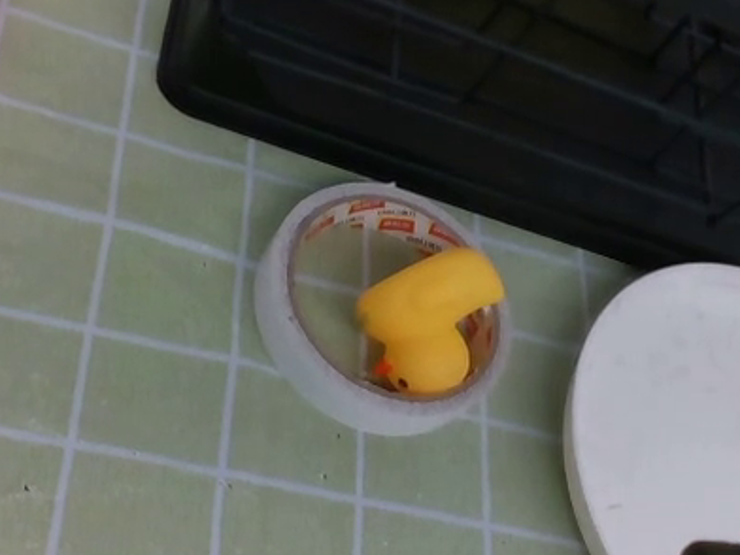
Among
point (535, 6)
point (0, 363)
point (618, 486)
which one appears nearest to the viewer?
point (0, 363)

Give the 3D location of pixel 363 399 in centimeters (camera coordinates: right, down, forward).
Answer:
(-0.2, 4.1, 38.5)

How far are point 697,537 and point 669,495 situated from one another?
0.060 feet

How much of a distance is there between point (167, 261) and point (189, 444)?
7.2 cm

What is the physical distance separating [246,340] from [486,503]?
103 mm

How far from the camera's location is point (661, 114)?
0.515m

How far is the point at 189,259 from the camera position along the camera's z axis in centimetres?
41.0

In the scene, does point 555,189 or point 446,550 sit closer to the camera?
point 446,550

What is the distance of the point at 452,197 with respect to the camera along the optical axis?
18.66 inches

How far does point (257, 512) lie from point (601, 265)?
204mm

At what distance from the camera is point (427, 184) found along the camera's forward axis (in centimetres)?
46.9

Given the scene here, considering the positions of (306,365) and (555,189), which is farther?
(555,189)

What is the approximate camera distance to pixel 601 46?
1.790ft

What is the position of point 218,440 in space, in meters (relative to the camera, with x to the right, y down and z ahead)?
(-0.051, 0.054, 0.375)

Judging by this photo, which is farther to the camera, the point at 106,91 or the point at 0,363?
the point at 106,91

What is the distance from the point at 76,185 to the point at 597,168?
0.684ft

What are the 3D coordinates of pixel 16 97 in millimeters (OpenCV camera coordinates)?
(-129, -66, 417)

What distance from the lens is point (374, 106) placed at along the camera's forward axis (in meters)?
0.447

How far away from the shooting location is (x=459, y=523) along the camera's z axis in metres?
0.397

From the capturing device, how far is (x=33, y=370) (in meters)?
0.362

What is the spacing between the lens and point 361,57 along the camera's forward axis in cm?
46.5

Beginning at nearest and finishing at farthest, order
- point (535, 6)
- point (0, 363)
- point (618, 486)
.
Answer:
point (0, 363) < point (618, 486) < point (535, 6)

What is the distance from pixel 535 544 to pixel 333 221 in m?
0.142
